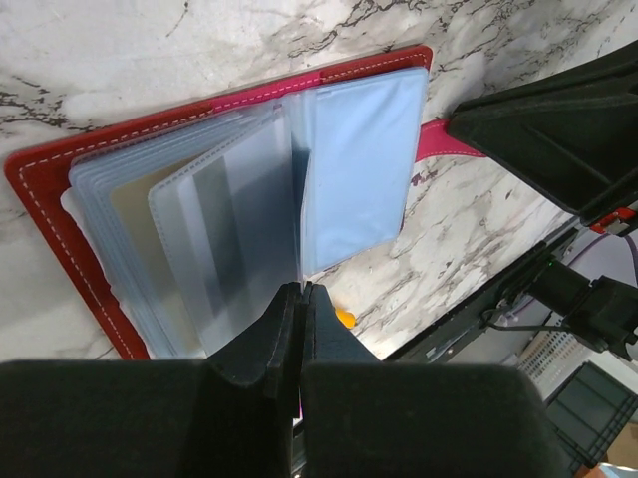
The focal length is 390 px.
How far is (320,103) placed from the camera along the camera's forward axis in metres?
0.14

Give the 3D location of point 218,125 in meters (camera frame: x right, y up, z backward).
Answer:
(-0.033, 0.037, -0.122)

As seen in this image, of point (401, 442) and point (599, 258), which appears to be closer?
point (401, 442)

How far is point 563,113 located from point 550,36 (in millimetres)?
89

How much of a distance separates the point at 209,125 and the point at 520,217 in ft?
1.19

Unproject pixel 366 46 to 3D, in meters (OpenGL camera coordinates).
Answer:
(0.017, 0.077, -0.151)

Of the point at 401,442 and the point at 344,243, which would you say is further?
the point at 344,243

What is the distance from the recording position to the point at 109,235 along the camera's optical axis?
114 millimetres

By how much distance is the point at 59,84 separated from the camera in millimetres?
97

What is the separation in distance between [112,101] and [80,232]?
0.04m

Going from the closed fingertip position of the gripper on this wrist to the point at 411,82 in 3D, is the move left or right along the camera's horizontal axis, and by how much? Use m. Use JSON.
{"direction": "right", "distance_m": 0.043}

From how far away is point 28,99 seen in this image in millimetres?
95

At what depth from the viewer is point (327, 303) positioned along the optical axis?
0.12m

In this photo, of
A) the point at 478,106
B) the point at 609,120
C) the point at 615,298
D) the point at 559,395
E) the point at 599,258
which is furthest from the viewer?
the point at 559,395

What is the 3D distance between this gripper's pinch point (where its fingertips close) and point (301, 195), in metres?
0.04

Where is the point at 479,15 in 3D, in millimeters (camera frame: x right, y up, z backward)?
(74, 108, -182)

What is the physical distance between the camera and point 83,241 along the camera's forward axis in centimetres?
11.9

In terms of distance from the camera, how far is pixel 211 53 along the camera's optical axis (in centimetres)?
11.6

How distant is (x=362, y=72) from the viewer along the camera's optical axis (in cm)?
15.4

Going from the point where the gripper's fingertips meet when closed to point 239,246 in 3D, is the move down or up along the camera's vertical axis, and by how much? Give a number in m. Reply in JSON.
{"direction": "up", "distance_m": 0.018}

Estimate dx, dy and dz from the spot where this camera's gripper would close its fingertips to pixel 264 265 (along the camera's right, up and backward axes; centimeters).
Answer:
(-1.7, 1.0, -1.0)

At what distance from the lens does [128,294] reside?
0.13 metres

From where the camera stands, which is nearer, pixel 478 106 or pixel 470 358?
pixel 478 106

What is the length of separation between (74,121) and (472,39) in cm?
17.6

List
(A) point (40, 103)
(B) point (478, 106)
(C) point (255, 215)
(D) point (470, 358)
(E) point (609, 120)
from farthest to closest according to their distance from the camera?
(D) point (470, 358)
(B) point (478, 106)
(E) point (609, 120)
(C) point (255, 215)
(A) point (40, 103)

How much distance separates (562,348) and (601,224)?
0.89 metres

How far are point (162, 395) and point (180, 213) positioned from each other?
0.09 metres
